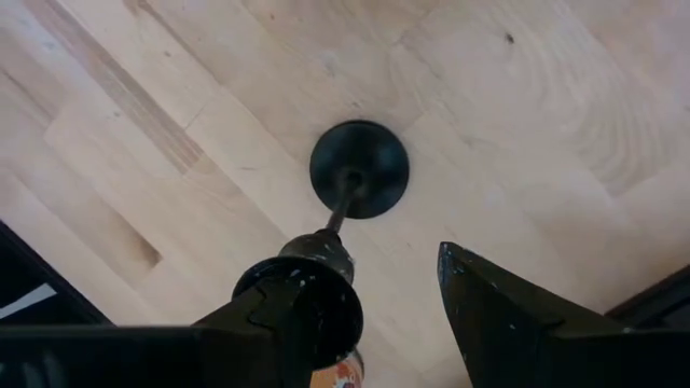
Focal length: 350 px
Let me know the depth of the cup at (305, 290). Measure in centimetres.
Looks like 7.6 centimetres.

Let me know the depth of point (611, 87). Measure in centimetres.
Looks like 21.4 centimetres.

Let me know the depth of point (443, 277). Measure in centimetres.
Looks like 9.9 centimetres.

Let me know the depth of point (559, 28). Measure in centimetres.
Looks like 20.9 centimetres.

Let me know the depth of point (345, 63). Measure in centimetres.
Looks like 23.1 centimetres.

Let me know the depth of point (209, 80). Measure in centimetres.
Looks like 24.6 centimetres.

